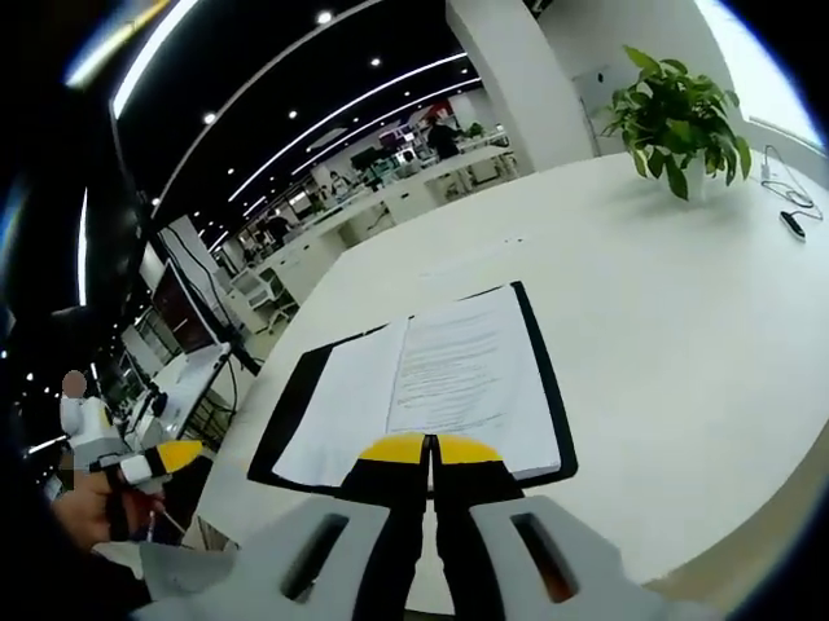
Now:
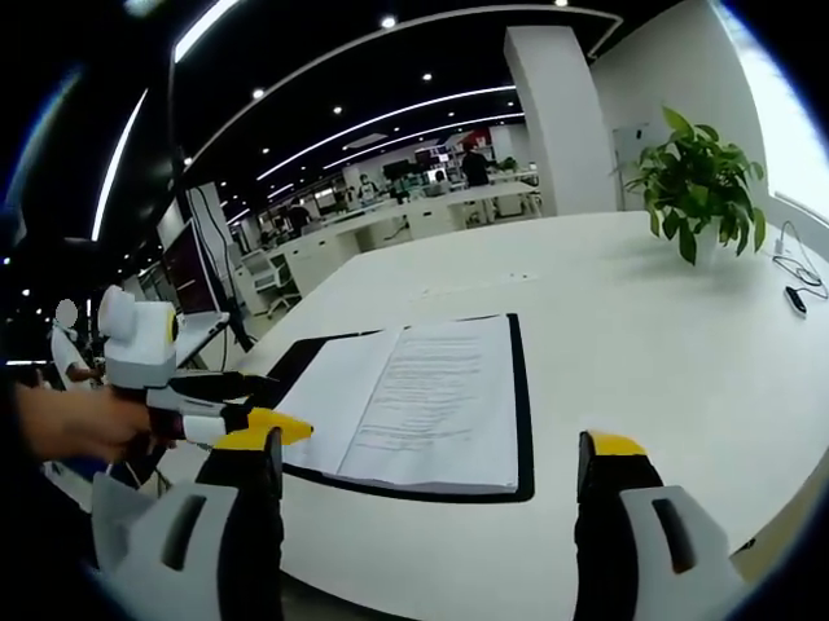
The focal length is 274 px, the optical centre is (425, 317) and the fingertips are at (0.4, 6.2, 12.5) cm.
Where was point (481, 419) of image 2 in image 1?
[509, 400]
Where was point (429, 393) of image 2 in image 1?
[450, 383]
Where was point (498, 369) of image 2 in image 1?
[514, 343]
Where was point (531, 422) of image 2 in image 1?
[560, 392]
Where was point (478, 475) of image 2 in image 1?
[518, 463]
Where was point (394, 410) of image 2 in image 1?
[419, 408]
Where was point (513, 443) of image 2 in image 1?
[547, 418]
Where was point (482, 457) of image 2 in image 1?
[519, 440]
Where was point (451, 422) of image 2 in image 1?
[480, 409]
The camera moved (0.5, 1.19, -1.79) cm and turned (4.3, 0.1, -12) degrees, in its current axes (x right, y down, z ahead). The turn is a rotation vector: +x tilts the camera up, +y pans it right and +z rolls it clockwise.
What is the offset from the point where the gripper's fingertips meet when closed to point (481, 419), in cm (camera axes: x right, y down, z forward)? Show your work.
Same point in image 1: (509, 400)
Lens distortion: small
Corrected for the turn = (509, 400) rotated by (-4.3, -0.1, 12) degrees = (489, 439)
Parallax in y = 439 - 419 = 20 px
Pixels from centre = 439 - 317 = 122 px
Depth = (focal length * move down - pixels from centre * move ahead) / parallax = (274 * 1.19 - 122 * (-1.79)) / 20 = (326.06 - (-218.38)) / 20 = 544.44 / 20 = 27.2 cm
Right of the camera: about 5.9 cm
Down from the camera: about 10.8 cm
From the fingertips = (right, down, depth) - fingertips = (5.9, 10.8, 27.2) - (0.4, 6.2, 12.5) = (5.5, 4.6, 14.7) cm
Between the fingers? no
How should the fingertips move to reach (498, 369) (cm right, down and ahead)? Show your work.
Same point in image 1: (514, 343)
Lens distortion: small
Corrected for the turn = (514, 343) rotated by (-4.3, -0.1, 12) degrees = (505, 382)
Parallax in y = 382 - 369 = 13 px
Pixels from centre = 382 - 317 = 65 px
Depth = (focal length * move down - pixels from centre * move ahead) / parallax = (274 * 1.19 - 65 * (-1.79)) / 13 = (326.06 - (-116.35)) / 13 = 442.41 / 13 = 34.0 cm
Right of the camera: about 9.4 cm
Down from the camera: about 6.6 cm
From the fingertips = (right, down, depth) - fingertips = (9.4, 6.6, 34.0) - (0.4, 6.2, 12.5) = (9.0, 0.4, 21.5) cm
Between the fingers? no
